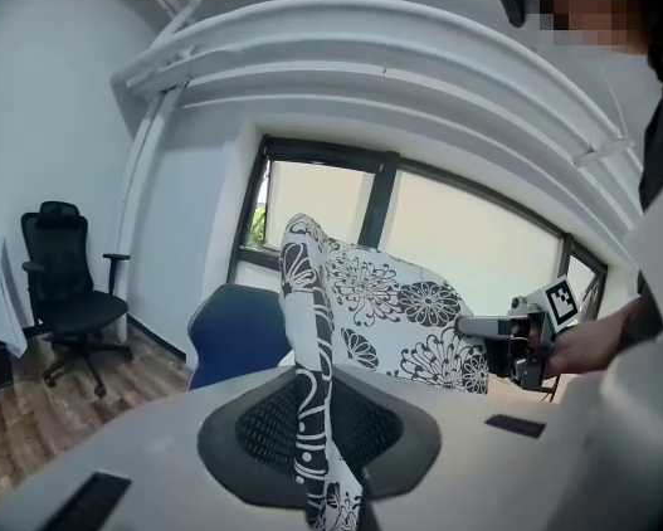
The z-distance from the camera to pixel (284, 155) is 45in.
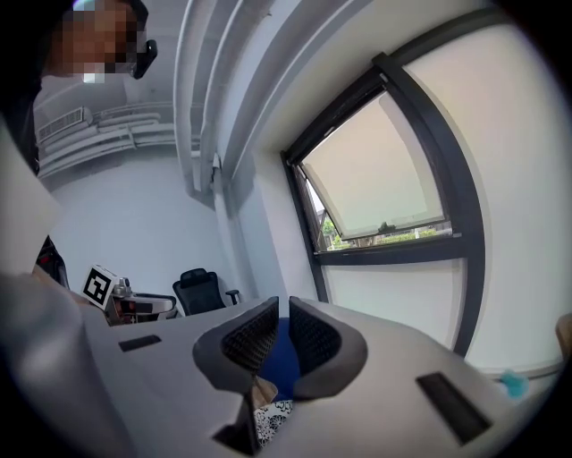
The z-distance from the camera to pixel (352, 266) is 30in.
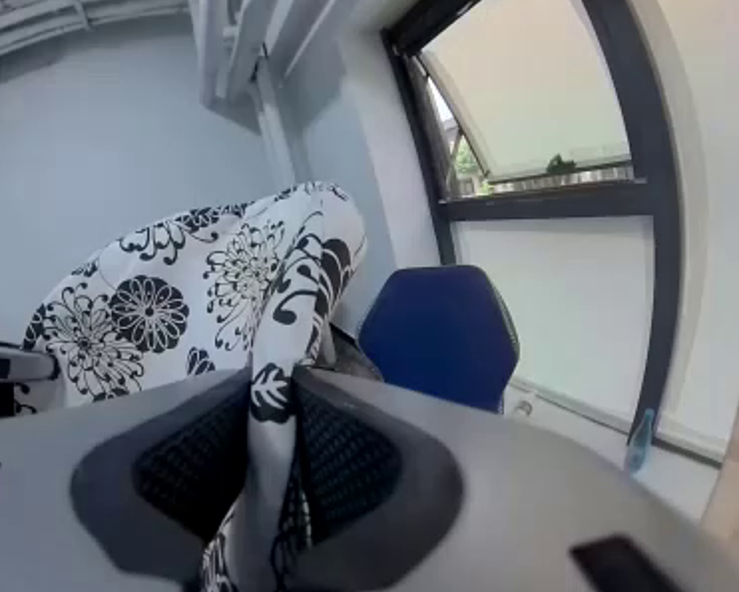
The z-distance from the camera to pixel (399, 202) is 47in.
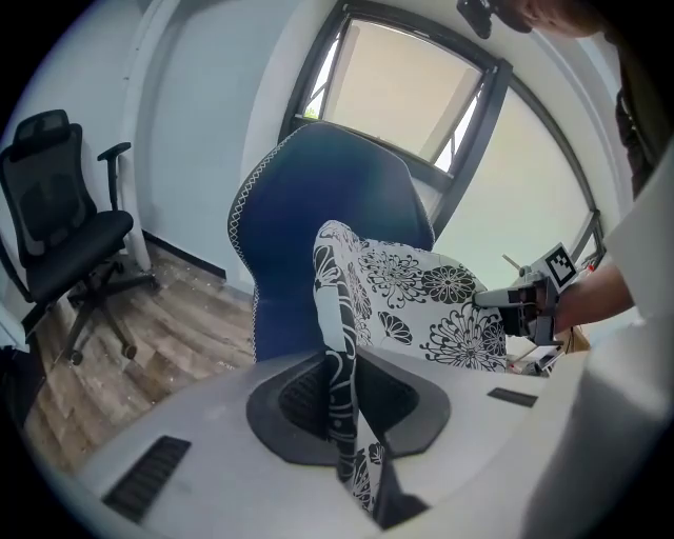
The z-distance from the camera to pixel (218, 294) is 27in.
